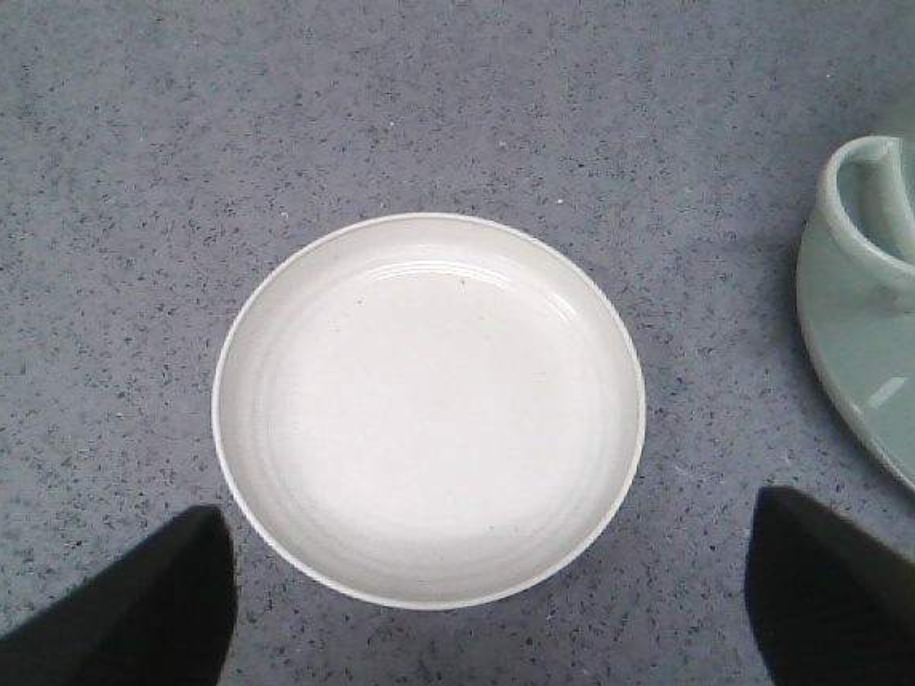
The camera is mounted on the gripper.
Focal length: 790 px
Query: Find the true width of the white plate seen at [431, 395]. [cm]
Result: 19.0cm
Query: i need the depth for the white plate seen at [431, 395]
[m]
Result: 0.375m
